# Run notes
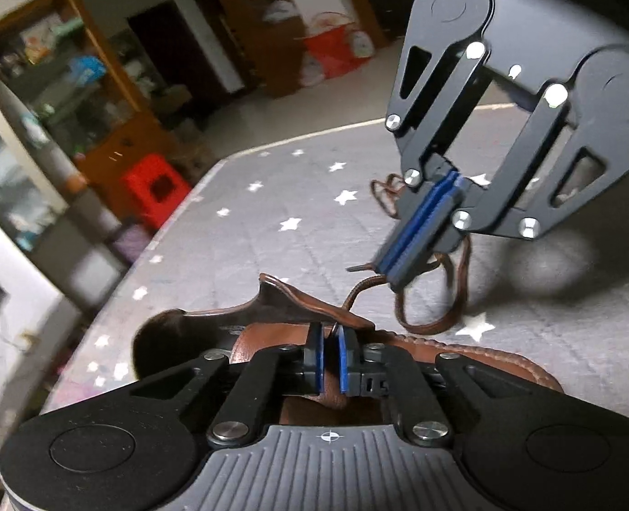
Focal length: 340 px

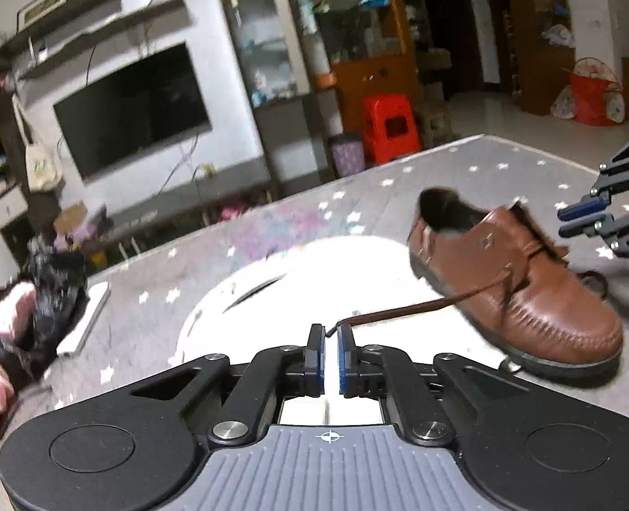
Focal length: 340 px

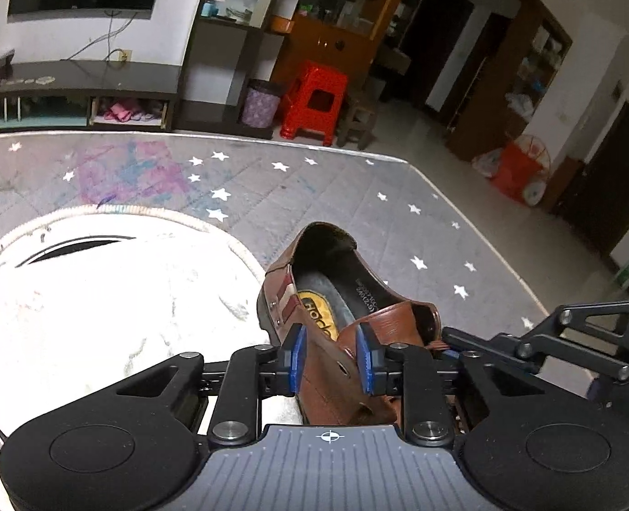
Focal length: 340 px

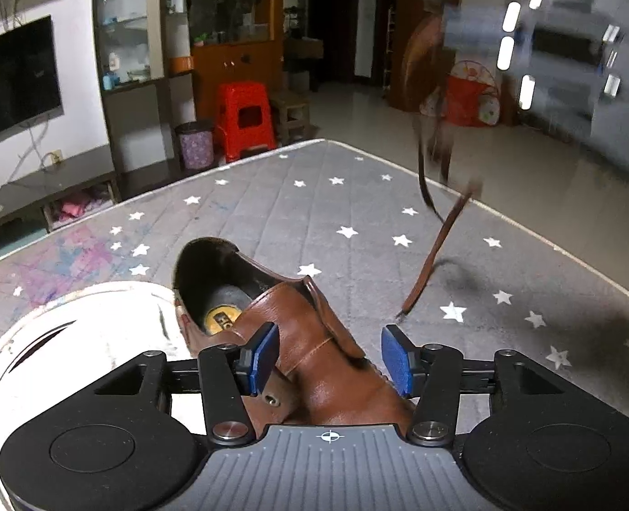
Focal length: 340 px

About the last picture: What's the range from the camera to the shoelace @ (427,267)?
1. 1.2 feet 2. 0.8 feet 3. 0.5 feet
1
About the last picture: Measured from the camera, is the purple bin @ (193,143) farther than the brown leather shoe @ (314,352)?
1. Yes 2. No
1
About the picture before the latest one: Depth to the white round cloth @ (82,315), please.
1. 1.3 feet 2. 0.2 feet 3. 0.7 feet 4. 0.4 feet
3
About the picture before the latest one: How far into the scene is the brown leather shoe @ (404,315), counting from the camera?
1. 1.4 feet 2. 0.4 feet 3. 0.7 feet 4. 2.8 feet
3
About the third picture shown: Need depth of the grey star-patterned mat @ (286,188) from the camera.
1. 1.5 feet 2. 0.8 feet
1
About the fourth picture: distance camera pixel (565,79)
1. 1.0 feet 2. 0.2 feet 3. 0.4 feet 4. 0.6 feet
3
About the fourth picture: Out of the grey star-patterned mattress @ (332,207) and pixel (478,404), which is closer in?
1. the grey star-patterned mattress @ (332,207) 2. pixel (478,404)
2
